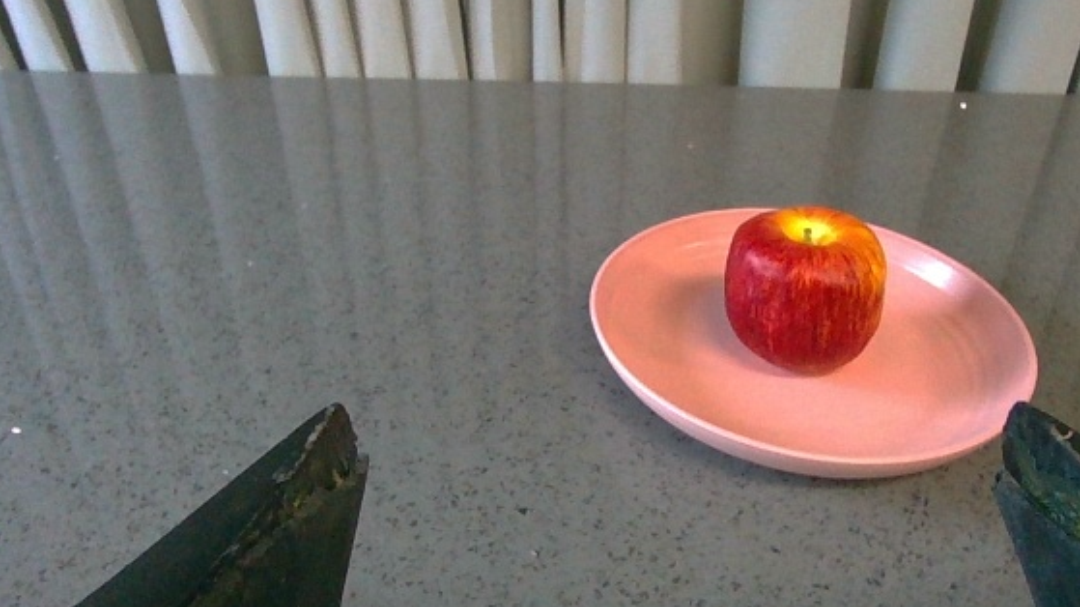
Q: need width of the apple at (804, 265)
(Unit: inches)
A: 2.6 in
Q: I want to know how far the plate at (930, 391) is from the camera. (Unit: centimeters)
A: 33.6 cm
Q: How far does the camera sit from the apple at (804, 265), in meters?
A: 0.311 m
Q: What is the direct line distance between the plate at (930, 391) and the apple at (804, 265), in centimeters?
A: 8.7 cm
